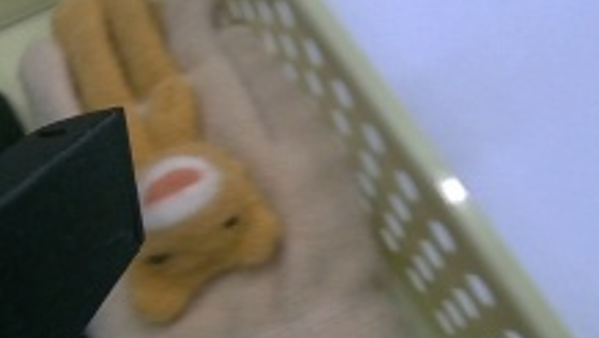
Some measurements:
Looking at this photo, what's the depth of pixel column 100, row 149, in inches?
3.5 inches.
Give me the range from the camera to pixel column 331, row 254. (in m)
0.180 meters.
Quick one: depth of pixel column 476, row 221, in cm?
12.6 centimeters.
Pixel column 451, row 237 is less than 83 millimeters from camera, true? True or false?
False.
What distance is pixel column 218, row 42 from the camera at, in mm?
207 millimeters.
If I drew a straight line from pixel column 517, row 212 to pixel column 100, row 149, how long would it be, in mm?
161 millimeters.
